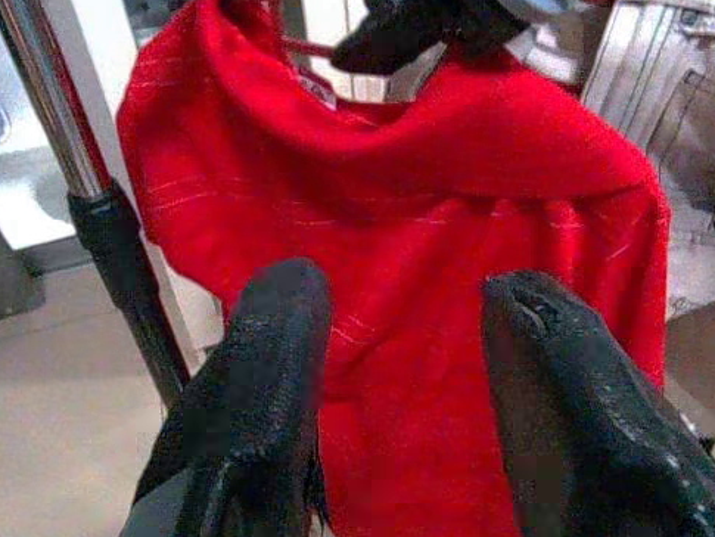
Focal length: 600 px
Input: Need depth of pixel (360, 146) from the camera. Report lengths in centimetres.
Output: 28.3
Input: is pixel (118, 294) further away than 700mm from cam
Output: no
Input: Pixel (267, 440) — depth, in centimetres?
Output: 6.1
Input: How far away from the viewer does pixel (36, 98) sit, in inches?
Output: 10.7
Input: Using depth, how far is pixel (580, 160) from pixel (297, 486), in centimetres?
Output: 23.1
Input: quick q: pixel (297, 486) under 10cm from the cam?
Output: yes
